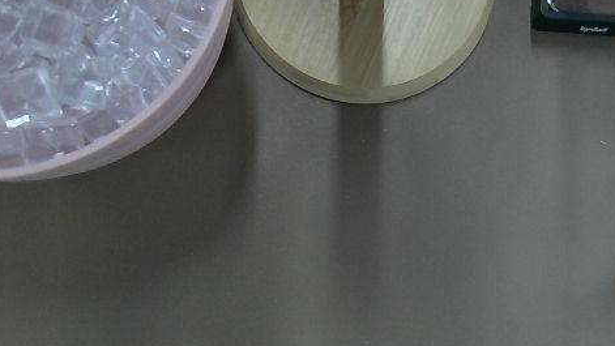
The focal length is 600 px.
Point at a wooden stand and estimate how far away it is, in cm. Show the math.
Position in the image: (361, 20)
Edges: (242, 22), (486, 22)
Apparent size = 486 - 242 = 244 px
Real size ≈ 13.7 cm
Distance from the camera = focal length × real size / apparent size = 600 × 13.7 / 244 = 33.7 cm
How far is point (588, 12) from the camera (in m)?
0.345
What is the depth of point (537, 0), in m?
0.346
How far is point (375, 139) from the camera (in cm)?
34.1
